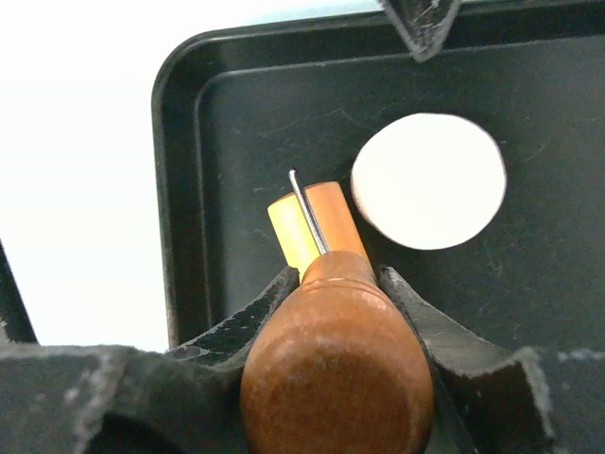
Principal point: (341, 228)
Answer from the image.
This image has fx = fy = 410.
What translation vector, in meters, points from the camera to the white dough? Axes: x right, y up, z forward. (0.047, 0.032, 0.220)
